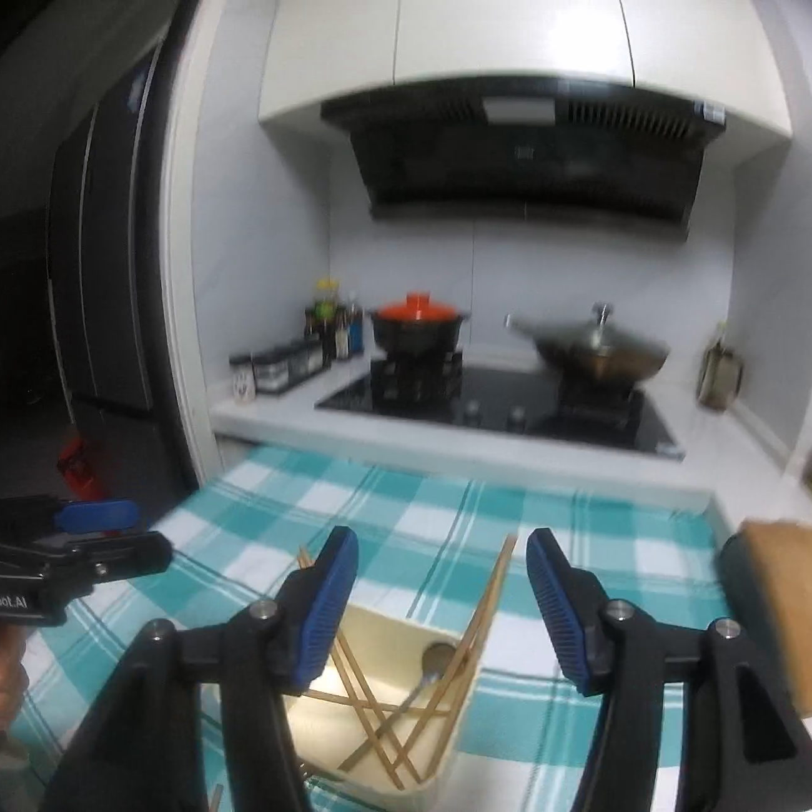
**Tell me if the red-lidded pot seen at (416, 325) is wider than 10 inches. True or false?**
False

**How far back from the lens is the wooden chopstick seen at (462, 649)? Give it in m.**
Close to 0.228 metres.

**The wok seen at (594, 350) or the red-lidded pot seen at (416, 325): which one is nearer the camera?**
The closer one is the wok.

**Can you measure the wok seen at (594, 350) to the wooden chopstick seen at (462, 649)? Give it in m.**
approx 0.588 metres

